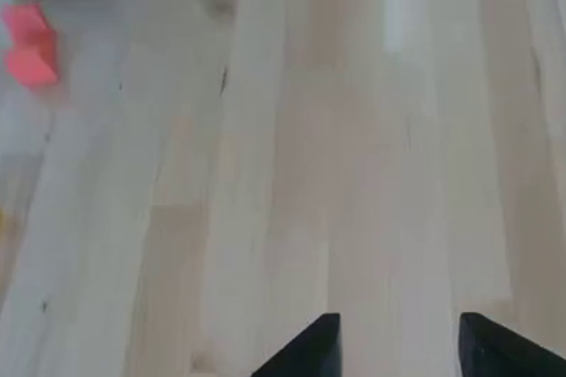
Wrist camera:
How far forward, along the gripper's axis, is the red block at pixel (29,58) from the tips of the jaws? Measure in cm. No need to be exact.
32 centimetres.
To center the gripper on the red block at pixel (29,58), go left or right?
Left.
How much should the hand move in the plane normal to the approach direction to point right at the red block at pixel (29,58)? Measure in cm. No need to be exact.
Left: 28 centimetres, up: 8 centimetres.
